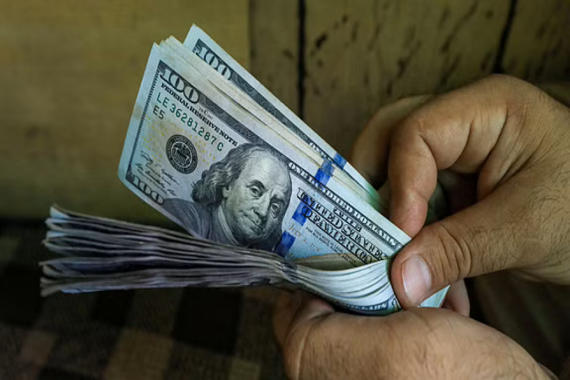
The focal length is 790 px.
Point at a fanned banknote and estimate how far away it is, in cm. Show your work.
Pixel: (228, 197)
Edge pixels: (121, 165), (444, 292)
Size in the image = √((444 - 121)² + (292 - 165)²) = 347 px
Physical size ≈ 15.0 cm
Depth = focal length · physical size / size in the image = 790 · 15.0 / 347 = 34.1 cm
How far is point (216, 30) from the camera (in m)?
0.452
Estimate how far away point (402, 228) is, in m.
0.345
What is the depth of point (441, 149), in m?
0.360
